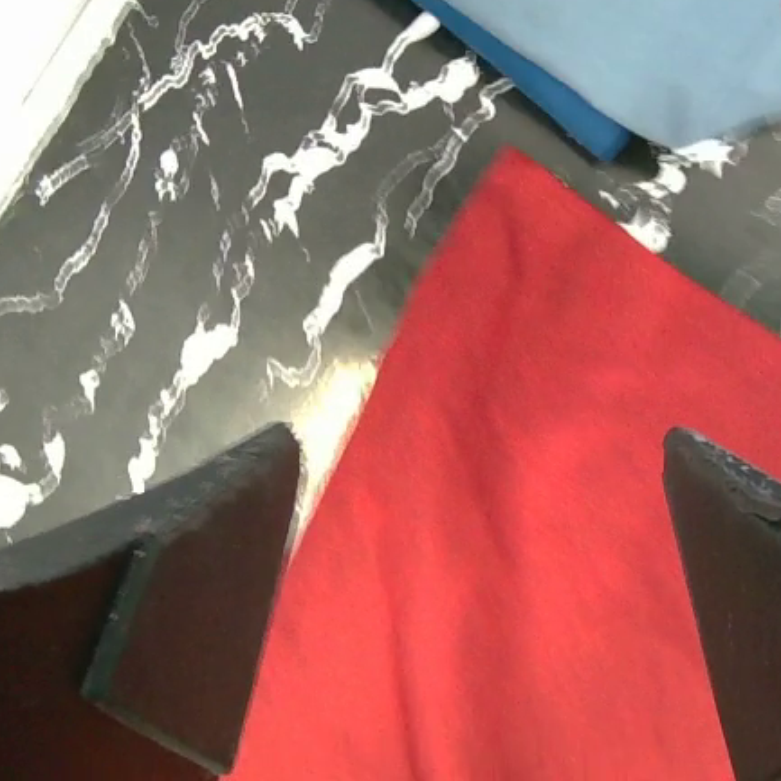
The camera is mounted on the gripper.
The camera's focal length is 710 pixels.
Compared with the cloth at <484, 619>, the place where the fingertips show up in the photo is higher.
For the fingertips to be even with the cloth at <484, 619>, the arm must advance 28 millimeters.
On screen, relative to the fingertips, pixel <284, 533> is lower.
